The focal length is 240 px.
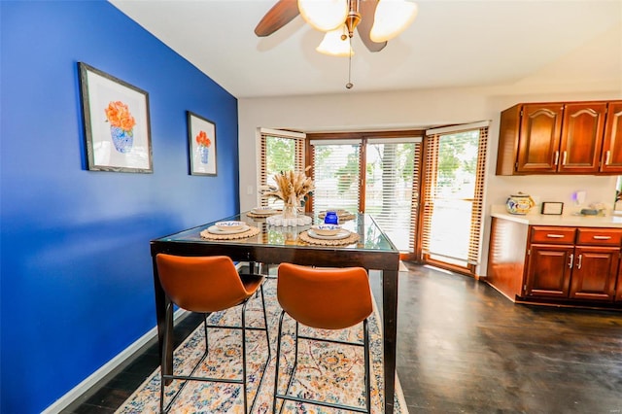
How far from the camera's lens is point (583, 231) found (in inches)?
94.4

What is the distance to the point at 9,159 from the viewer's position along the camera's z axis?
3.66 feet

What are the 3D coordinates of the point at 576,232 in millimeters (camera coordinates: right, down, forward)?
(2653, 257, 2414)

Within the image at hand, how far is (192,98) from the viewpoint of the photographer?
99.0 inches

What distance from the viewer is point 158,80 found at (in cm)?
204

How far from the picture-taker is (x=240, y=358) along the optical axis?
1763 millimetres

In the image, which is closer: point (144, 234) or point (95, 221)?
point (95, 221)

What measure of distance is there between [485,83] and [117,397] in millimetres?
4403

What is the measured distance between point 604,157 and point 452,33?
2.23 meters

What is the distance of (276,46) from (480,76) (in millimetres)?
2267

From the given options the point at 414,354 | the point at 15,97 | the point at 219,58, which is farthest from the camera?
the point at 219,58

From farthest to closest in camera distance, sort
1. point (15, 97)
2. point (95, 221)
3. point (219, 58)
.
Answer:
point (219, 58) > point (95, 221) > point (15, 97)

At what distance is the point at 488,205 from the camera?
3100 mm

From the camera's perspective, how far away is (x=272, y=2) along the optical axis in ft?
5.29

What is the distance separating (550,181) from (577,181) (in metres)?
0.28

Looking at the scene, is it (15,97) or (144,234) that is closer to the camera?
(15,97)

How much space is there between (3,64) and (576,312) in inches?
182

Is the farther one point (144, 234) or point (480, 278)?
point (480, 278)

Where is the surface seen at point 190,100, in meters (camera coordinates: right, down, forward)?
(-1.23, -1.09, 2.49)

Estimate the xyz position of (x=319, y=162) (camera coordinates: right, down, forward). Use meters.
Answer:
(0.14, -0.72, 3.96)

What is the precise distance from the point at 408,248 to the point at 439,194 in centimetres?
97

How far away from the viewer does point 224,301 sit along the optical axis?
4.16 feet

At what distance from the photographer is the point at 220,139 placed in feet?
10.1
